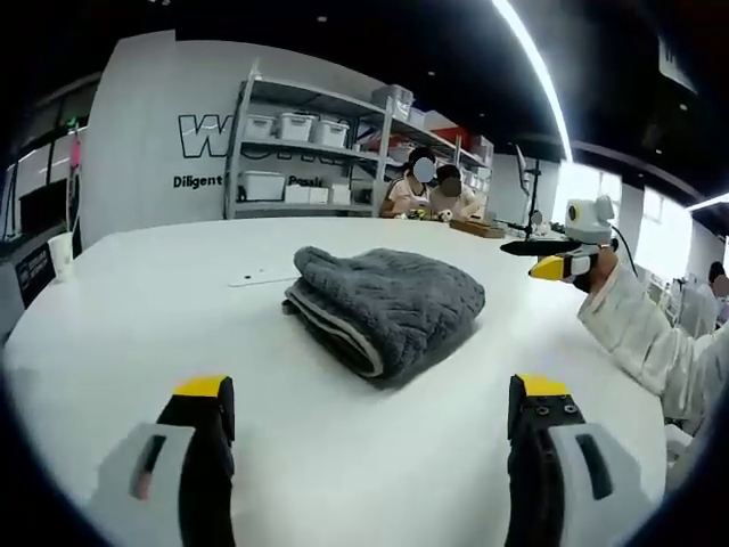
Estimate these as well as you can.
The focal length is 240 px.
Prompt: Tell me the distance from the viewpoint to the spot at pixel column 262, row 164.
1: 2.21 m
2: 1.04 m
3: 0.49 m
4: 4.69 m
Response: 1

Prompt: What's the 3D distance the spot at pixel column 320, row 348 to the spot at pixel column 196, row 214?
1: 6.86 m
2: 2.49 m
3: 4.13 m
Response: 2

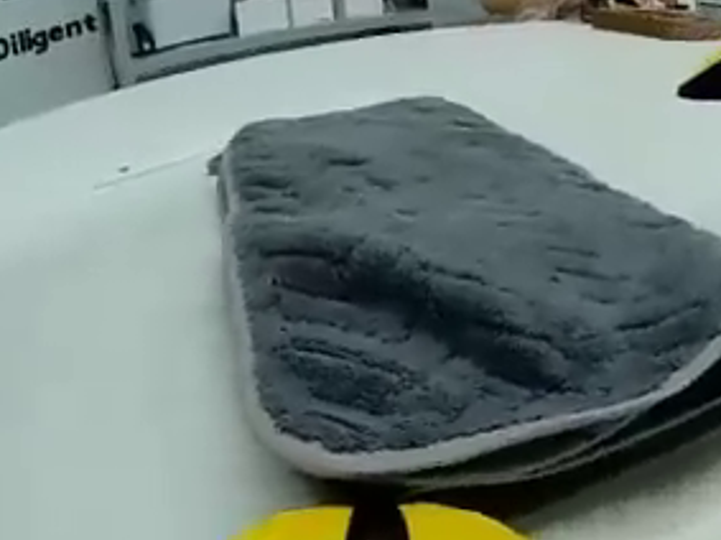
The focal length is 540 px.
Prompt: Tell me the distance from the viewpoint to the spot at pixel column 238, row 520.
1: 0.14 m
2: 0.21 m
Response: 1

Prompt: What's the 3D distance the grey folded towel located at column 475, row 278 to the spot at pixel column 238, row 520?
1: 0.10 m
2: 0.06 m
Response: 1

